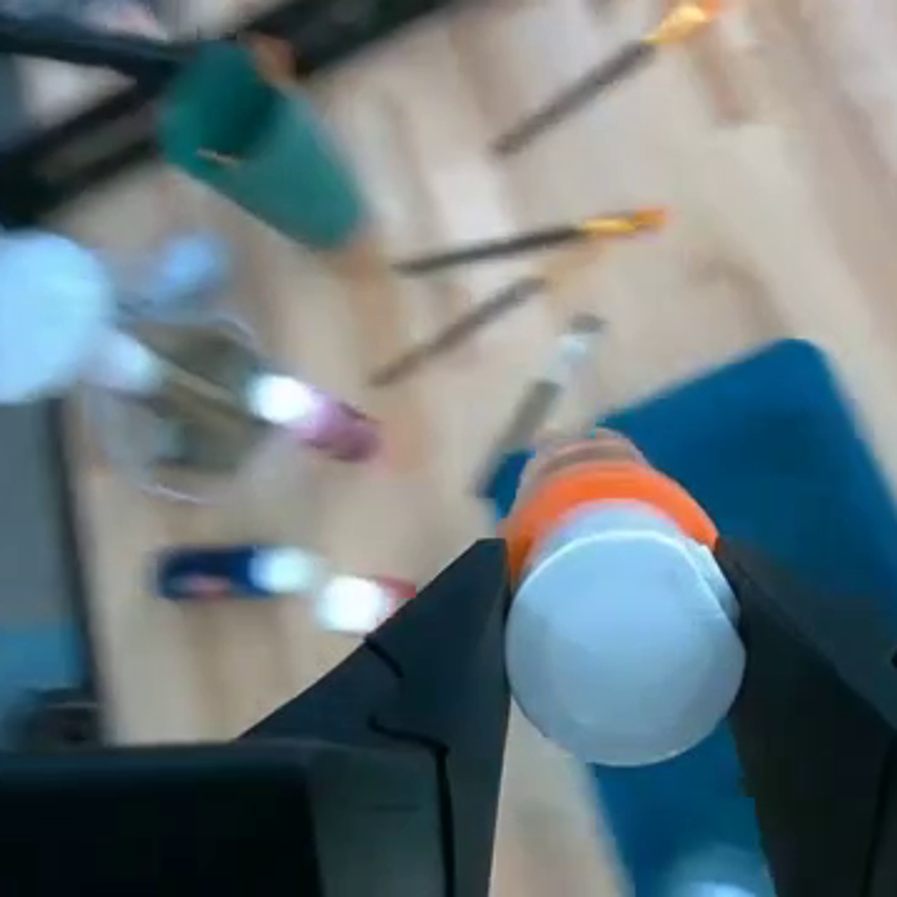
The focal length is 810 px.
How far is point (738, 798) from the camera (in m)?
0.417
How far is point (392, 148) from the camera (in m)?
0.591
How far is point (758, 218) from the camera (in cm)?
50.0
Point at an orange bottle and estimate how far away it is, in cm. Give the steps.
Location: (606, 586)
Edges: (512, 603), (733, 594)
Span in pixels = sqrt((733 - 512)**2 + (603 - 594)**2) = 221 px
Actual span ~ 2.5 cm
Depth = focal length * actual span / span in pixels = 810 * 2.5 / 221 = 9.2 cm
